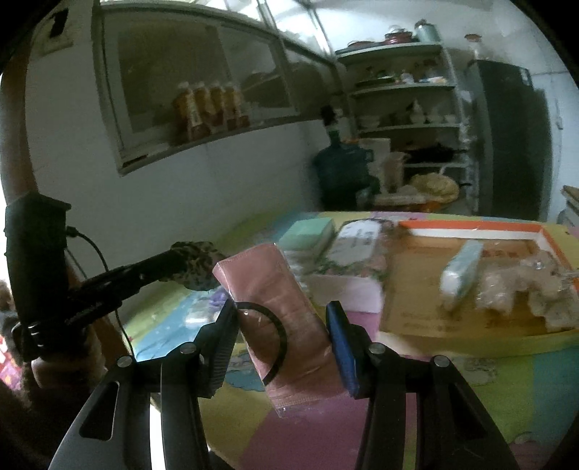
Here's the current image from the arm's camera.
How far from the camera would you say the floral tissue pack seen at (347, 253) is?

About 25.2 cm.

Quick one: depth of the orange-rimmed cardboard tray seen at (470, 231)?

About 26.9 cm.

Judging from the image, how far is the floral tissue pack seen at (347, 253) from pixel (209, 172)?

About 46.7 cm.

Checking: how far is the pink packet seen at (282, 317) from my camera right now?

About 10.7 cm.

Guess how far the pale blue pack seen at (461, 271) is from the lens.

About 16.8 cm.

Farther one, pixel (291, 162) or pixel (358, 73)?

Pixel (358, 73).

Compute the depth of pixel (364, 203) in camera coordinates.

About 100.5 cm.

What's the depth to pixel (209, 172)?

About 56.1 cm.

